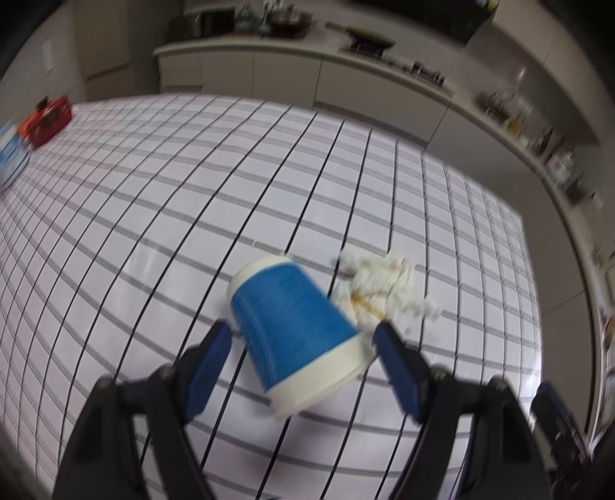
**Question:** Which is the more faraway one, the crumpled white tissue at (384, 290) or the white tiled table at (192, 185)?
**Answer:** the white tiled table

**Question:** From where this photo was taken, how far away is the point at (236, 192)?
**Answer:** roughly 22.8 centimetres

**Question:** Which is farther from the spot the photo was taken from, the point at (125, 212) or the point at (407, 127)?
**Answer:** the point at (407, 127)

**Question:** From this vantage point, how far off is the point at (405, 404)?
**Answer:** roughly 7.1 centimetres

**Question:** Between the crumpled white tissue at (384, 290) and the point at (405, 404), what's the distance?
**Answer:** roughly 10.4 centimetres

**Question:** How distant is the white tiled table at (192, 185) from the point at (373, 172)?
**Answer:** roughly 21.8 centimetres

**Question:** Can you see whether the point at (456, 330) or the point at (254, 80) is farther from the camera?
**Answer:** the point at (254, 80)

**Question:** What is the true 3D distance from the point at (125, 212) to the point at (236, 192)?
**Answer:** roughly 12.9 centimetres

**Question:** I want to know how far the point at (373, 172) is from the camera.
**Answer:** roughly 27.6 centimetres

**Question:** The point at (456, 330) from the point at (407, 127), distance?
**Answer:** roughly 148.2 centimetres

